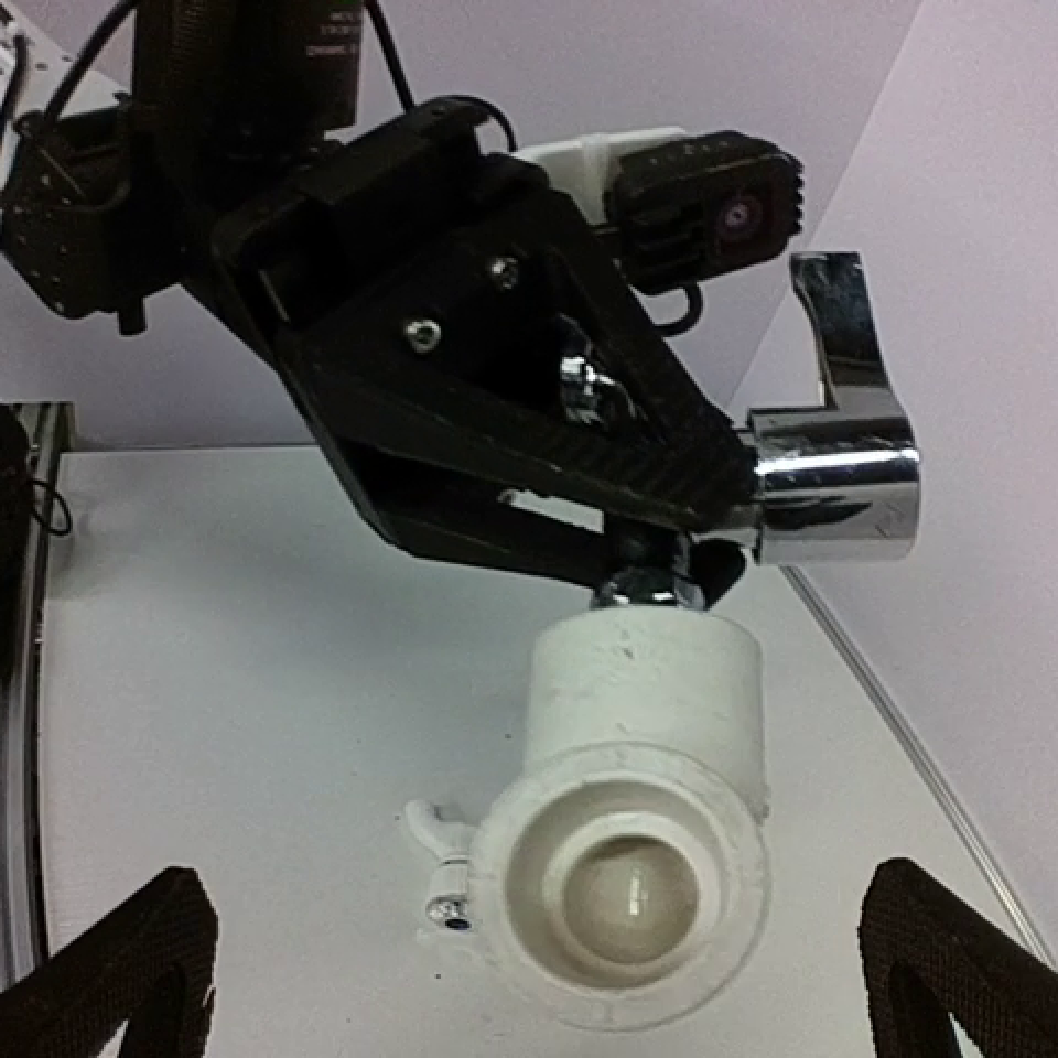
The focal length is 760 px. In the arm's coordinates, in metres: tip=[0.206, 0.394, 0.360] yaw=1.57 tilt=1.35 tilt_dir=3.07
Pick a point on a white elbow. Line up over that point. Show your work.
White elbow: at (633, 849)
Going straight down, the gripper lands at: (556, 910)
Gap right in the image ≈ 0.007 m
Gap up in the image ≈ 0.004 m
Image right, in the arm's axes = (cos(yaw), sin(yaw)) = (cos(1.57), sin(1.57)) = (0.001, 1.000)
Image up, in the arm's axes = (-sin(yaw), cos(yaw)) = (-1.000, 0.001)
Move = gap right × image right + gap up × image up = 0.007 × (0.001, 1.000) + 0.004 × (-1.000, 0.001) = (-0.004, 0.007) m
New position = tip + move = (0.206, 0.394) + (-0.004, 0.007) = (0.202, 0.401) m
Length of the move = √((-0.004)² + 0.007²) = 0.008 m
Lined up already (within 0.02 m)? 0.008 < 0.02, so yes
